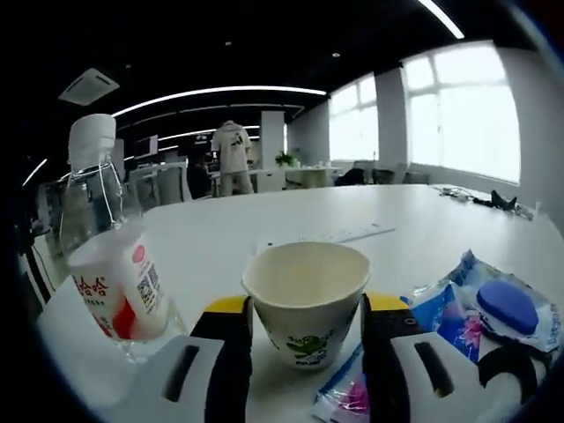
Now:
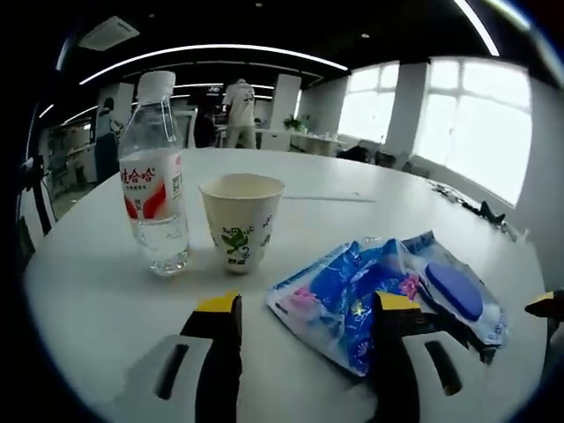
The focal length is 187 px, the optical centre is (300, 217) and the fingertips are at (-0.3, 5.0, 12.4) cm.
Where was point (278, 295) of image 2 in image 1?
[330, 404]
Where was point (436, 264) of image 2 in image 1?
[486, 287]
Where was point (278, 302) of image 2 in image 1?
[333, 416]
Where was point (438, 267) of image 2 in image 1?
[488, 290]
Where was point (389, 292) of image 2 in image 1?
[455, 349]
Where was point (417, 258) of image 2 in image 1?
[467, 289]
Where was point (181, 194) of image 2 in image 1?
[159, 296]
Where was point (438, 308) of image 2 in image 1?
[503, 340]
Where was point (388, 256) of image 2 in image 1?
[447, 306]
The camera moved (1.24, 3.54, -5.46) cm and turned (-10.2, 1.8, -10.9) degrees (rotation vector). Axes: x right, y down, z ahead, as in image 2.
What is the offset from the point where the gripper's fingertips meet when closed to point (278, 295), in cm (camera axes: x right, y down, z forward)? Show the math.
Match in image 1: (330, 404)
Lens distortion: too large to triangulate
Estimated depth: about 14.5 cm
Right of the camera: about -1.8 cm
Down from the camera: about 6.5 cm
From the fingertips = (right, down, depth) - fingertips = (-1.8, 6.5, 14.5) - (-0.3, 5.0, 12.4) = (-1.5, 1.5, 2.1) cm
Between the fingers? no
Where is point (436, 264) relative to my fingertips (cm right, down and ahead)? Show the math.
Match in image 1: (486, 287)
Lens distortion: too large to triangulate
Estimated depth: about 20.5 cm
Right of the camera: about 19.1 cm
Down from the camera: about 6.6 cm
From the fingertips = (right, down, depth) - fingertips = (19.1, 6.6, 20.5) - (-0.3, 5.0, 12.4) = (19.4, 1.6, 8.1) cm
Between the fingers? no
